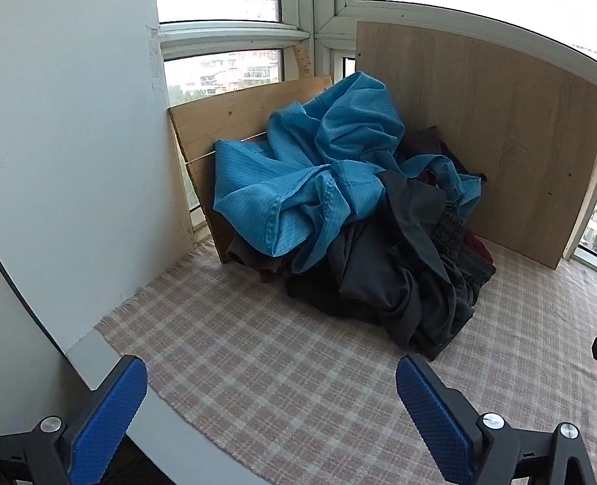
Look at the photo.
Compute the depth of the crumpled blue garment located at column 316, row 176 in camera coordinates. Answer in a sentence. I'd say 16.4 inches.
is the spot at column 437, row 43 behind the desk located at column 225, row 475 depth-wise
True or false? True.
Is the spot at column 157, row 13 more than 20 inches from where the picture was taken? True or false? False.
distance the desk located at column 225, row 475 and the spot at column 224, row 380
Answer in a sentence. The distance is about 4.5 inches.
